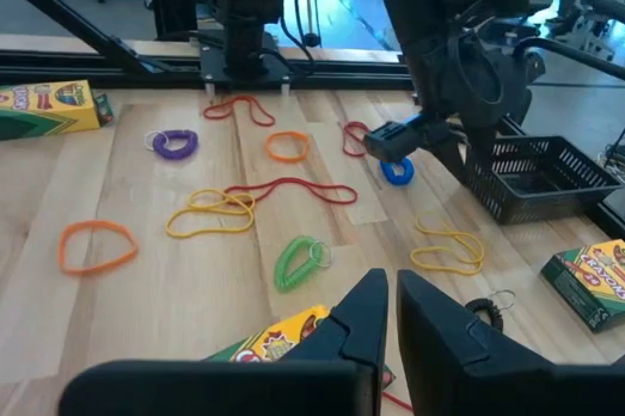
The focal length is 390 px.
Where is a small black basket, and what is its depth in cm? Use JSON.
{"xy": [534, 179], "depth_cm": 50.9}
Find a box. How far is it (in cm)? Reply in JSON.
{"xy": [606, 281], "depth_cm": 34.6}
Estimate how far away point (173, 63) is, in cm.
58.4
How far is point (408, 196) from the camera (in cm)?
44.2
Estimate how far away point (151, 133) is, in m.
0.46
